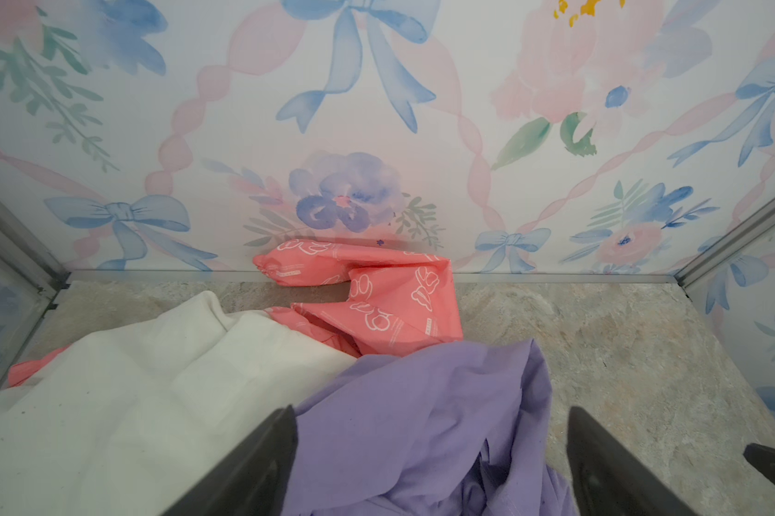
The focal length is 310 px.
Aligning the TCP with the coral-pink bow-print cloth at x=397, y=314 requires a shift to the left.
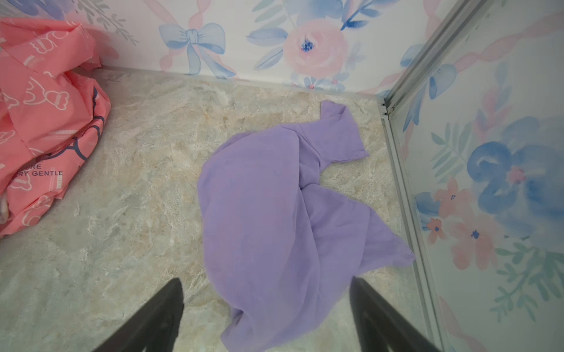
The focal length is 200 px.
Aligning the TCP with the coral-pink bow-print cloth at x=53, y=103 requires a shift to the left.
